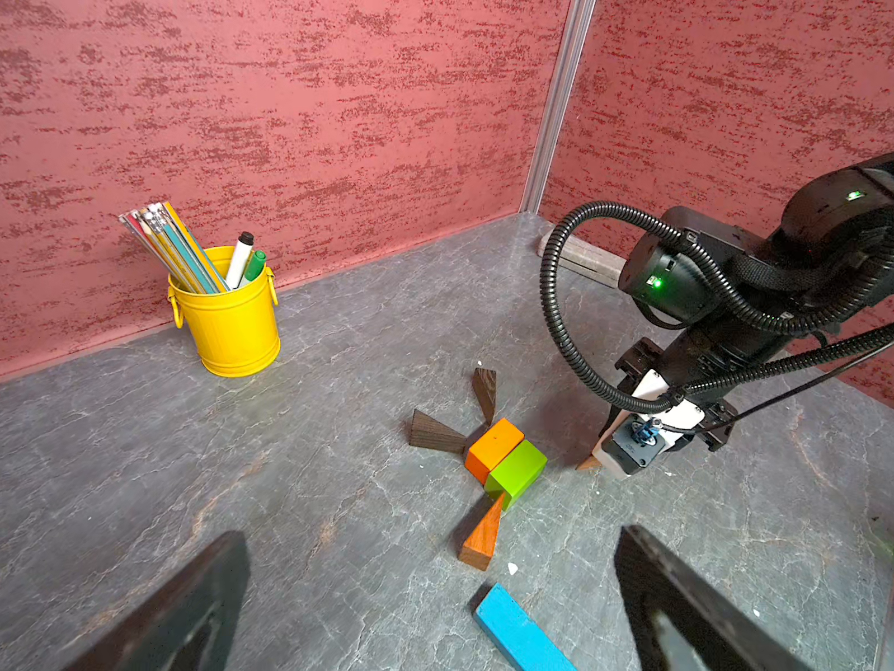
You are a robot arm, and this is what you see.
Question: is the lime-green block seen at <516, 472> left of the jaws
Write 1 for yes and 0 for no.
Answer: 0

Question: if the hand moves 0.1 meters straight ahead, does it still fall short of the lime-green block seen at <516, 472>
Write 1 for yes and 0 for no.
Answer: 1

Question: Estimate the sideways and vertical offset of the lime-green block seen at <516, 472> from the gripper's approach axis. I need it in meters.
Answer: 0.083 to the right; 0.195 down

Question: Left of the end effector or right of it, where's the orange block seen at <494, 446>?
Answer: right

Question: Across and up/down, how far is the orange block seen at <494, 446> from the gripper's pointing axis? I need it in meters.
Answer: 0.064 to the right; 0.187 down

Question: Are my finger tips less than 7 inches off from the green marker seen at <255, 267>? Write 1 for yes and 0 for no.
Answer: 0

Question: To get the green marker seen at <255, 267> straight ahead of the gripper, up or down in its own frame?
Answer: down

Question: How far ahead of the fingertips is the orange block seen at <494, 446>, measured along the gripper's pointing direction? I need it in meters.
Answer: 0.237

